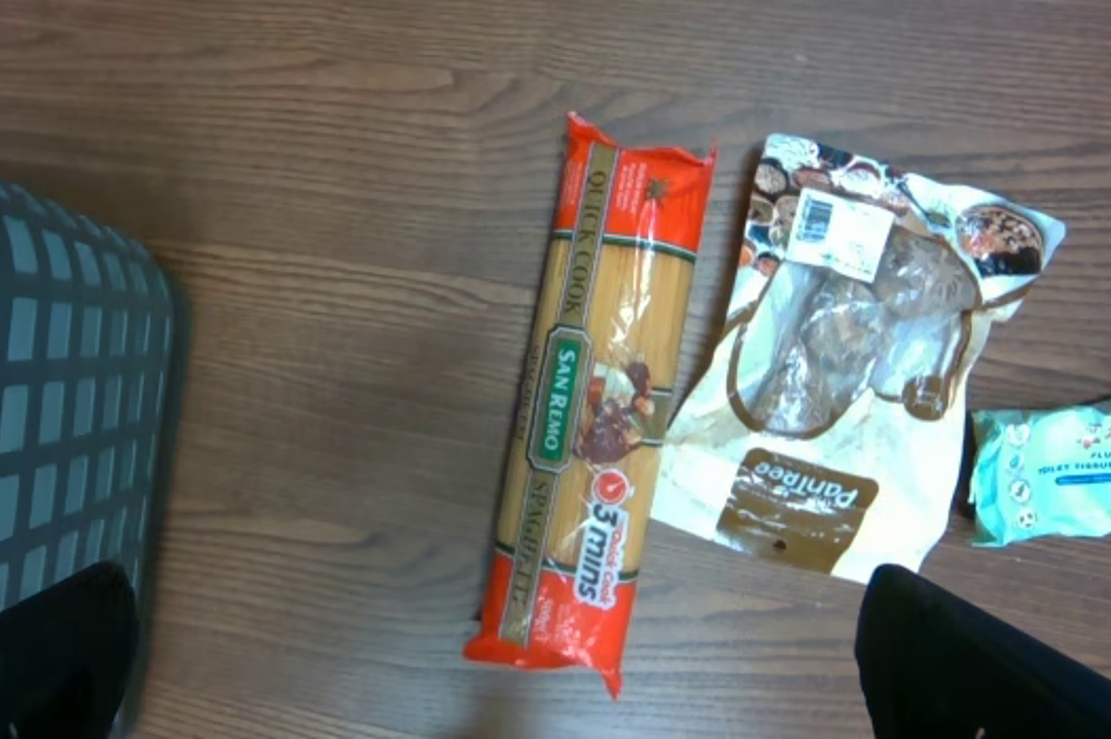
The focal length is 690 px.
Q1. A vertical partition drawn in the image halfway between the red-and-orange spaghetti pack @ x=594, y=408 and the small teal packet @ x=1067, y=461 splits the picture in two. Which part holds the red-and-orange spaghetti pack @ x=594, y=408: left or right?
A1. left

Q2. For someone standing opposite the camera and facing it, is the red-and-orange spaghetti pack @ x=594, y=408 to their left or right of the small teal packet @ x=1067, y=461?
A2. right

